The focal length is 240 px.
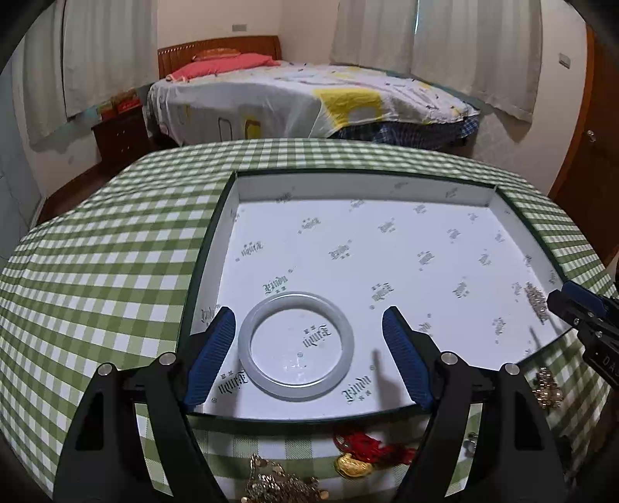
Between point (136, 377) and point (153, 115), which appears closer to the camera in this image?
point (136, 377)

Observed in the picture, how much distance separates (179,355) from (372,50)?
82.87 inches

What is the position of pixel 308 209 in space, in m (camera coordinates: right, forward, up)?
(-0.002, 0.236, 0.040)

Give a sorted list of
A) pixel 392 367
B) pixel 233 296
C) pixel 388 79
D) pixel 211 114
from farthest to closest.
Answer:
pixel 388 79 → pixel 211 114 → pixel 233 296 → pixel 392 367

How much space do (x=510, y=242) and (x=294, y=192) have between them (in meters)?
0.267

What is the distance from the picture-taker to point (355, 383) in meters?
0.123

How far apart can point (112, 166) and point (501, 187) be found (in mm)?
2316

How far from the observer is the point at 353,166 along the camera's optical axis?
0.347 metres

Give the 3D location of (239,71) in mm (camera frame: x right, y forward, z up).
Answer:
(-516, 1334, 1303)

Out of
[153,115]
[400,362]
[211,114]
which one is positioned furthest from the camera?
[153,115]

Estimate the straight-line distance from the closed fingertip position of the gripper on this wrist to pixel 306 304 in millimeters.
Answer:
29

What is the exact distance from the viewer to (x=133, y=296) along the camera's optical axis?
0.156 m

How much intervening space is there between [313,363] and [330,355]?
11 millimetres

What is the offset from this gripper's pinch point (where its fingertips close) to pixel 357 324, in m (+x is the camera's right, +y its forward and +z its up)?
(0.032, 0.021, -0.015)

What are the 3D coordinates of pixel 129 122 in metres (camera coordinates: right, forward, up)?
(-1.428, 1.271, 1.008)

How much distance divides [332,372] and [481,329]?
0.122 meters

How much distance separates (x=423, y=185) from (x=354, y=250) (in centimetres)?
12.6

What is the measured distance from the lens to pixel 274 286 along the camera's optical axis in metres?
0.172

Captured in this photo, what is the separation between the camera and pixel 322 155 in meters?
0.373

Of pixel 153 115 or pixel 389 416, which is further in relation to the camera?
pixel 153 115

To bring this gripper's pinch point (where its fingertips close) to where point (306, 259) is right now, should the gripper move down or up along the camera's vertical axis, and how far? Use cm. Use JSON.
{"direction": "up", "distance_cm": 2.7}

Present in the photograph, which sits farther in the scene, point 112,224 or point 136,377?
point 112,224

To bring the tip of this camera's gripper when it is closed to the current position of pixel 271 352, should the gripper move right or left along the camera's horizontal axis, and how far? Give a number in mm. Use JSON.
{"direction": "left", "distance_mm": 23}

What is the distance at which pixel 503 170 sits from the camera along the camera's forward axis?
44.4 centimetres

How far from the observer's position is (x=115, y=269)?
174mm

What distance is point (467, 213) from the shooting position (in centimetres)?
24.8

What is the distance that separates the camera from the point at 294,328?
148 mm
